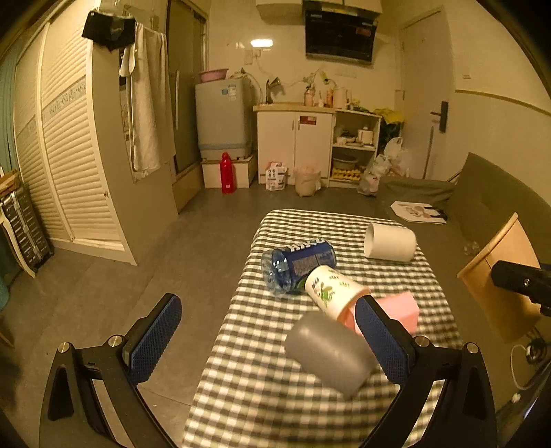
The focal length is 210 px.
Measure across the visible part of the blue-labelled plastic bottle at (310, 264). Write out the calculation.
Physical size ≈ 11.8 cm
Endpoints: (263, 276), (336, 258)
Size in the image = sqrt((336 - 263)^2 + (276 - 258)^2) = 75 px
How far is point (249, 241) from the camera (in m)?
1.30
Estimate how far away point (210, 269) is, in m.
1.09
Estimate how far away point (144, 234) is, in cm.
116.2
